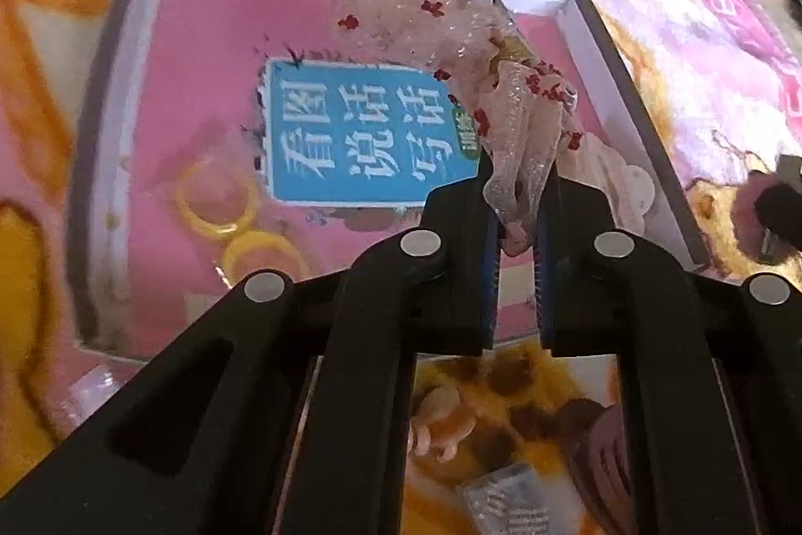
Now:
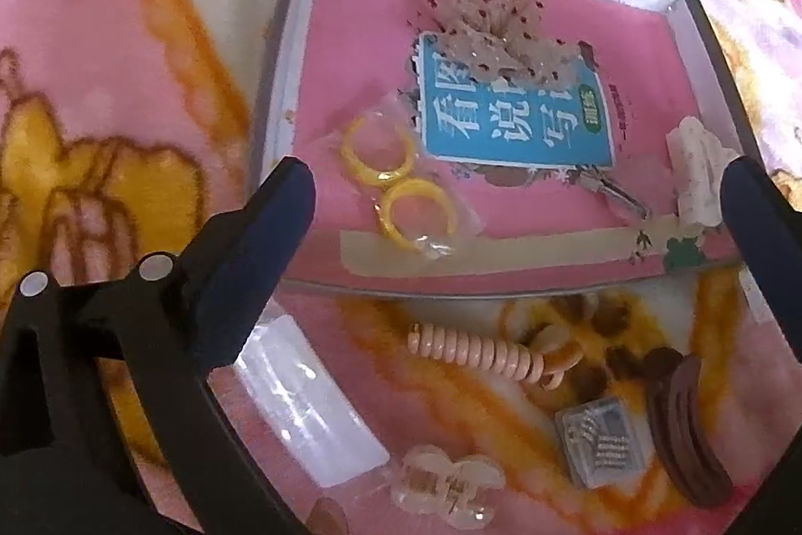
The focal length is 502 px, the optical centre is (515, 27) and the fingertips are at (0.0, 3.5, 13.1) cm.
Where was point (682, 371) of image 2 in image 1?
[603, 423]
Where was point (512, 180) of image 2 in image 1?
[376, 223]
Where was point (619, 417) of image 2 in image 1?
[531, 486]
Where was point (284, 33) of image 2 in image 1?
[114, 70]
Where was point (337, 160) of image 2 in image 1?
[174, 212]
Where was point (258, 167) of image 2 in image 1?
[84, 225]
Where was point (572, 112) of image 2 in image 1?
[445, 139]
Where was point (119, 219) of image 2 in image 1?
out of view
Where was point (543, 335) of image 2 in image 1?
[429, 401]
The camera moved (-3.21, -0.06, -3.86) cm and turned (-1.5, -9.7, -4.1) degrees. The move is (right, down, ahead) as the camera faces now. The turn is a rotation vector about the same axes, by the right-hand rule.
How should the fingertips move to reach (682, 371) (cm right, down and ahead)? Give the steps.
In image 1: (603, 423)
Lens distortion: too large to triangulate
Depth ≈ 20.1 cm
Right of the camera ≈ 8.5 cm
Down from the camera ≈ 17.5 cm
Offset = (right, down, depth) - fingertips = (8.5, 17.5, 20.1) - (0.0, 3.5, 13.1) = (8.5, 14.0, 7.0) cm
Between the fingers? no
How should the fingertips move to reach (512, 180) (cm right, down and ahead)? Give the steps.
In image 1: (376, 223)
Lens distortion: too large to triangulate
Depth ≈ 26.7 cm
Right of the camera ≈ -0.2 cm
Down from the camera ≈ 8.4 cm
Offset = (right, down, depth) - fingertips = (-0.2, 8.4, 26.7) - (0.0, 3.5, 13.1) = (-0.2, 4.9, 13.6) cm
Between the fingers? no
